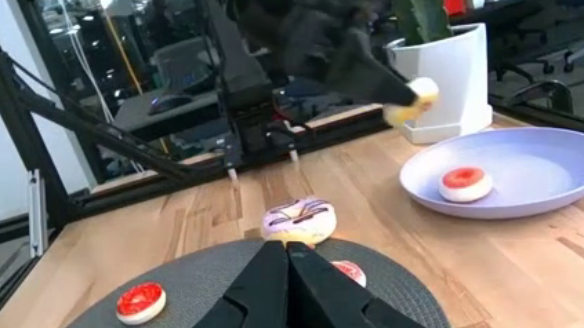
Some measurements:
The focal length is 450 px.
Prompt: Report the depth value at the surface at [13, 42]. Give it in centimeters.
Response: 309.2 cm

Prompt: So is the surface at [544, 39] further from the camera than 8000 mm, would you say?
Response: nope

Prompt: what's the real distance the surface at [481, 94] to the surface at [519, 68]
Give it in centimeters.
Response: 351.0 cm

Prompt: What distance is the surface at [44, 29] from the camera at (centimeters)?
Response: 328.8 cm

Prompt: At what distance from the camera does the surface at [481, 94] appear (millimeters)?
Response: 660 mm

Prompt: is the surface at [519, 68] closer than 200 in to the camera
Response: yep

